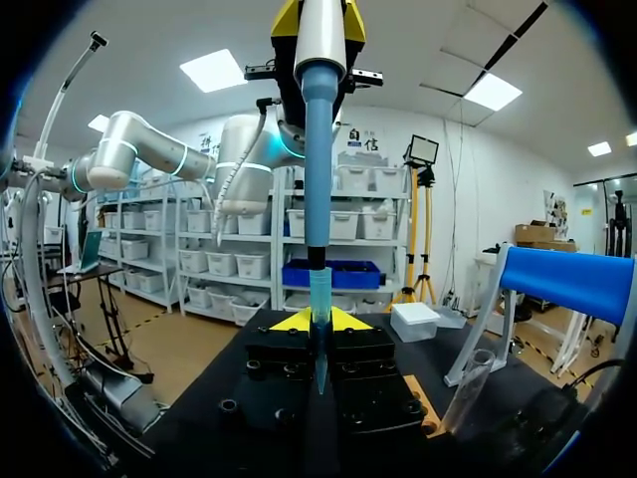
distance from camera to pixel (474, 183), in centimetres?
226.4 cm

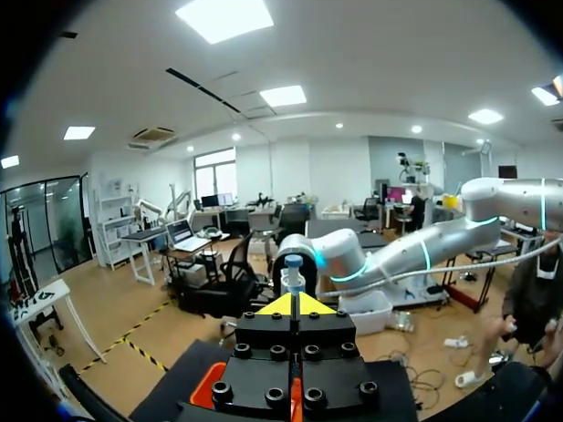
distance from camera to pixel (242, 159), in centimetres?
535.3 cm

